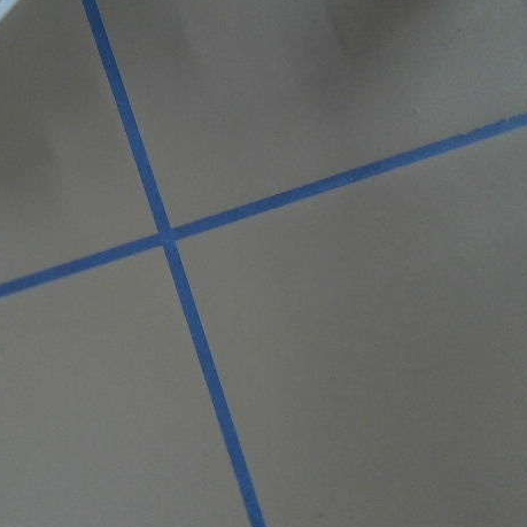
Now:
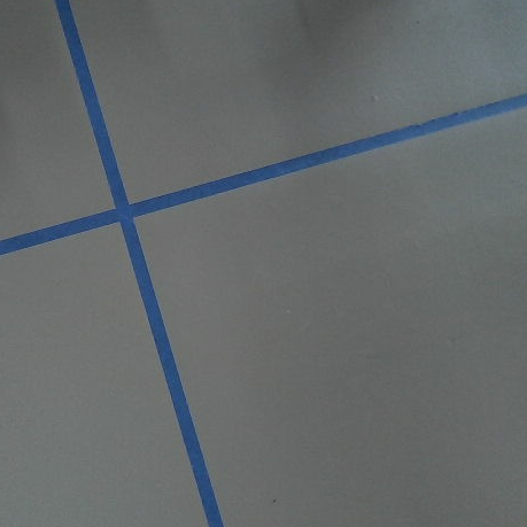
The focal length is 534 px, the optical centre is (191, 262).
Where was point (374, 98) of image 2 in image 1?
[415, 110]
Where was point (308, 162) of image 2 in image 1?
[349, 178]
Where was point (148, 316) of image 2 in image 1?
[193, 338]
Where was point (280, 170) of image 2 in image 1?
[321, 188]
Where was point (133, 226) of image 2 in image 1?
[176, 249]
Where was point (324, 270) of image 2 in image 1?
[369, 287]
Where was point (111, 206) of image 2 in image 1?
[154, 231]
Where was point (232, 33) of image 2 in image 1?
[267, 55]
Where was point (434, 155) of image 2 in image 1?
[481, 165]
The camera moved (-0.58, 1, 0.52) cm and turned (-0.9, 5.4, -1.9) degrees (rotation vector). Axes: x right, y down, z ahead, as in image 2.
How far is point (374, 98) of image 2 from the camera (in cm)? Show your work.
In image 1: (415, 110)
Lens distortion: small
With the camera's turn undone = (415, 110) rotated by (0.9, -5.4, 1.9) degrees = (364, 113)
Disparity in y = 113 - 98 = 15 px
Pixels from centre = 113 - 262 = -149 px
Depth = (focal length · move down - pixels from centre · move ahead) / disparity = (534 · 1 - (-149) · 0.52) / 15 = (534 - (-77.48)) / 15 = 611.48 / 15 = 40.8 cm
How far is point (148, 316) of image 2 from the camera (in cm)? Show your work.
In image 1: (193, 338)
Lens distortion: small
With the camera's turn undone = (193, 338) rotated by (0.9, -5.4, 1.9) degrees = (140, 329)
Disparity in y = 329 - 316 = 13 px
Pixels from centre = 329 - 262 = 67 px
Depth = (focal length · move down - pixels from centre · move ahead) / disparity = (534 · 1 - 67 · 0.52) / 13 = (534 - 34.84) / 13 = 499.16 / 13 = 38.4 cm
